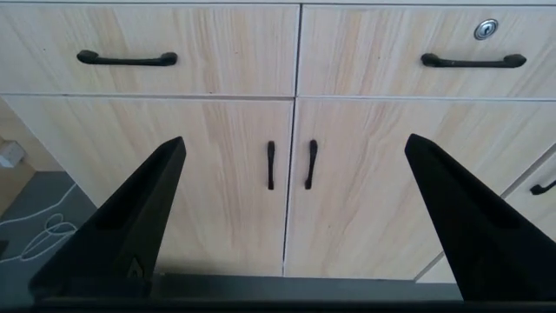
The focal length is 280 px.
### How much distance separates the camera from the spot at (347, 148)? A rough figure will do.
About 52cm.

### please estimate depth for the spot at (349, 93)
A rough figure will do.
Estimated at 43cm.

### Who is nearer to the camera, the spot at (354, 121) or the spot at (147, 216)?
The spot at (147, 216), it seems.

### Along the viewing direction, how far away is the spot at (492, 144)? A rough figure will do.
Approximately 54cm.

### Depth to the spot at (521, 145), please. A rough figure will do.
54cm from the camera.

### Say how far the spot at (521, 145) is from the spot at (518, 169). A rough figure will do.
My estimate is 8cm.

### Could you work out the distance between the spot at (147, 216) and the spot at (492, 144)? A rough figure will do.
About 64cm, straight-line.

